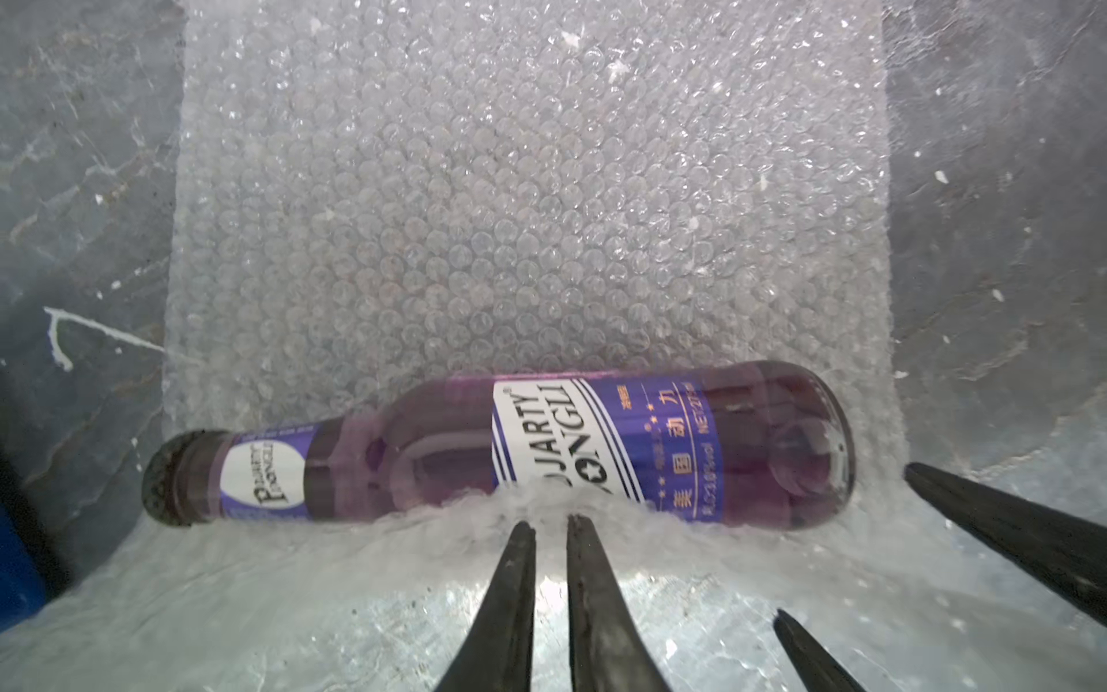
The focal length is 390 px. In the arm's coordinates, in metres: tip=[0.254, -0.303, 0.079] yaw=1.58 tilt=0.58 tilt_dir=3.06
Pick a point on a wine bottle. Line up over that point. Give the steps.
Wine bottle: at (598, 442)
Where the gripper would land: (542, 480)
Gap right in the image ≈ 0.012 m
Gap up in the image ≈ 0.024 m
Image right, in the arm's axes = (cos(yaw), sin(yaw)) = (cos(1.58), sin(1.58)) = (-0.009, 1.000)
Image up, in the arm's axes = (-sin(yaw), cos(yaw)) = (-1.000, -0.009)
Move = gap right * image right + gap up * image up = 0.012 * (-0.009, 1.000) + 0.024 * (-1.000, -0.009) = (-0.024, 0.012) m
New position = tip + move = (0.254, -0.303) + (-0.024, 0.012) = (0.230, -0.291) m
Distance to move = sqrt((-0.024)^2 + 0.012^2) = 0.027 m
Lined up already (within 0.02 m)? 0.027 >= 0.02, so no
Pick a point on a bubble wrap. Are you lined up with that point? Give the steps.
Bubble wrap: at (510, 209)
Where the gripper would land: (542, 480)
Gap right in the image ≈ -0.013 m
Gap up in the image ≈ 0.107 m
Image right, in the arm's axes = (cos(yaw), sin(yaw)) = (cos(1.58), sin(1.58)) = (-0.009, 1.000)
Image up, in the arm's axes = (-sin(yaw), cos(yaw)) = (-1.000, -0.009)
Move = gap right * image right + gap up * image up = -0.013 * (-0.009, 1.000) + 0.107 * (-1.000, -0.009) = (-0.107, -0.014) m
New position = tip + move = (0.254, -0.303) + (-0.107, -0.014) = (0.147, -0.317) m
Distance to move = sqrt((-0.107)^2 + (-0.014)^2) = 0.108 m
Lined up (within 0.02 m)? 0.108 >= 0.02, so no
